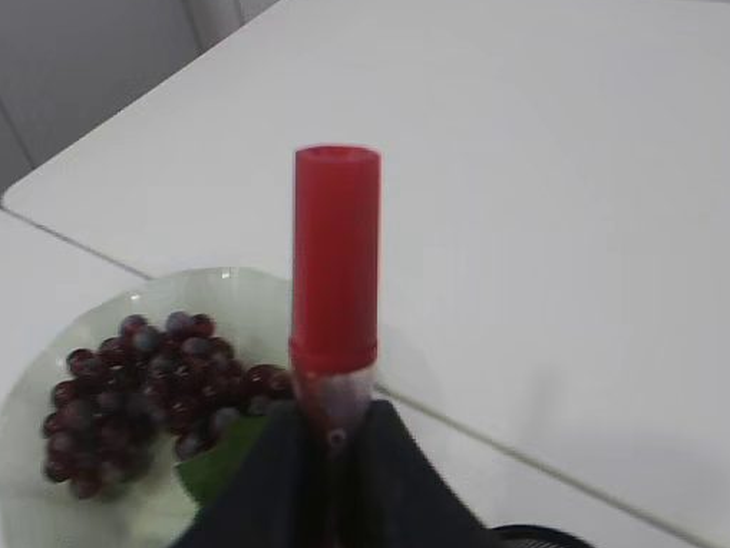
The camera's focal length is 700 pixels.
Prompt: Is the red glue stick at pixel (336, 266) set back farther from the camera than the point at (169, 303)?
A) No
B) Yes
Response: A

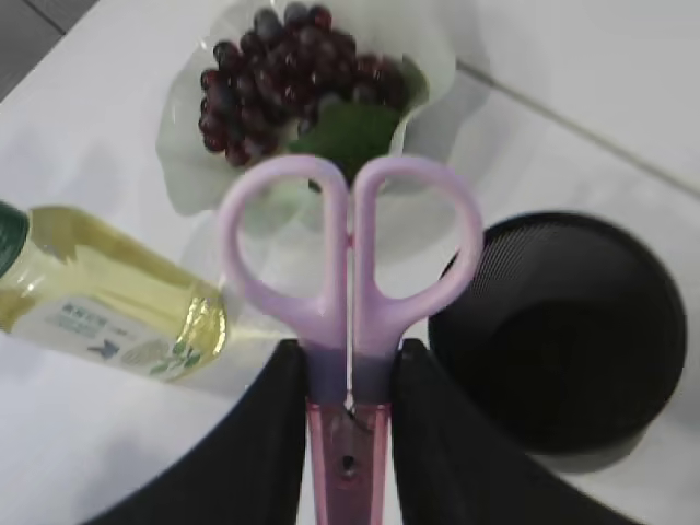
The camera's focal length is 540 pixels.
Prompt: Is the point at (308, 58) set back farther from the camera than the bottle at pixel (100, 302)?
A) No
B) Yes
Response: B

